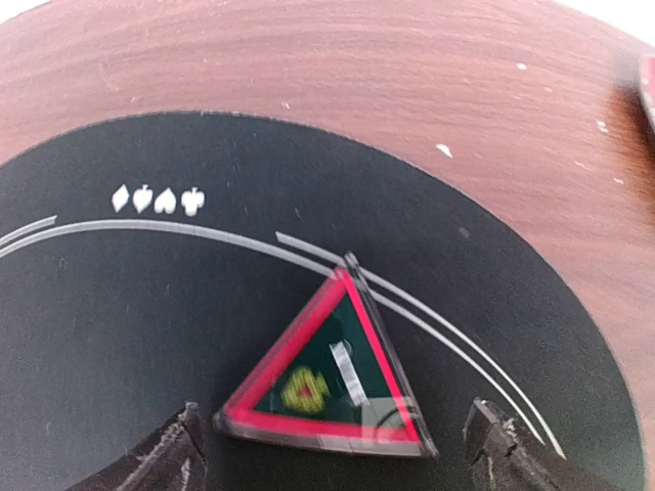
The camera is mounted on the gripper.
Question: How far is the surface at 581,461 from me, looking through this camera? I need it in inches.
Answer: ~3.9 inches.

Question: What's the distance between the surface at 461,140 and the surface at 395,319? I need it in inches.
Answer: ~3.2 inches.

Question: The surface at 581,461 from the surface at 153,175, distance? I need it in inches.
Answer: ~8.3 inches.

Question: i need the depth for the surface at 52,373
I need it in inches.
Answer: ~3.9 inches.

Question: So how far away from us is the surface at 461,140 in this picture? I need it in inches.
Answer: ~5.5 inches.

